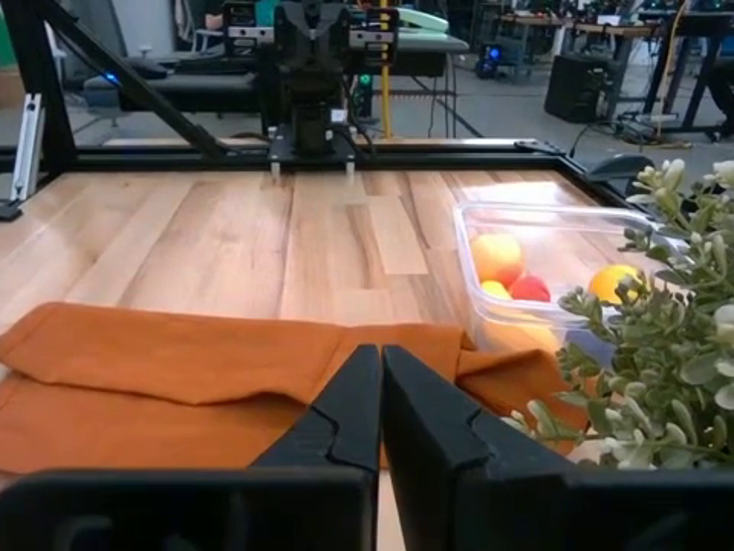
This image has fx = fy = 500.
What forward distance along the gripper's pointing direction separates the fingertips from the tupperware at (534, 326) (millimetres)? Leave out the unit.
173
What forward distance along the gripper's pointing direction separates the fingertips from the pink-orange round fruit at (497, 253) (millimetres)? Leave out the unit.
286
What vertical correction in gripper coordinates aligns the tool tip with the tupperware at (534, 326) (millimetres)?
74 down
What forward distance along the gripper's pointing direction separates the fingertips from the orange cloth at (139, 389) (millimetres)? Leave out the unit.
174
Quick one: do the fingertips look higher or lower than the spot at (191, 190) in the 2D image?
lower
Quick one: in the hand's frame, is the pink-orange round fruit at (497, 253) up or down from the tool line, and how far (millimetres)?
64 down
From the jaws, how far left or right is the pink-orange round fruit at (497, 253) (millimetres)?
118 right
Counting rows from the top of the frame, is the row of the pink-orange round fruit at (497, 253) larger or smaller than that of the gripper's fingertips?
smaller
